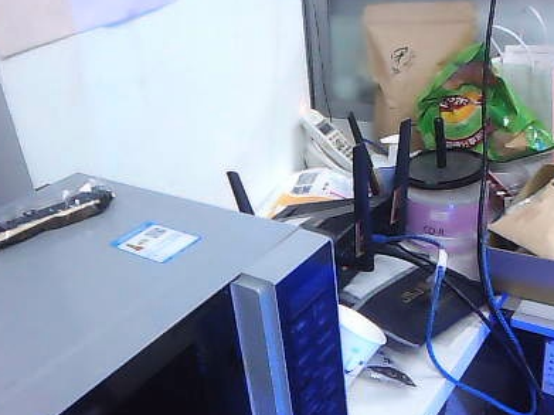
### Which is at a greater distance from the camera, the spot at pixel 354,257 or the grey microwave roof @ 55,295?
the spot at pixel 354,257

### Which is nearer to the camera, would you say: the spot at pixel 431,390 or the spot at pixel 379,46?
the spot at pixel 431,390

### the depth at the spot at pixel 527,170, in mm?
approx. 1085 mm

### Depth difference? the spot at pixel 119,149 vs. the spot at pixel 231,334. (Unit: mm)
approx. 395 mm

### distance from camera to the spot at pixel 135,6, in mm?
approx. 848 mm

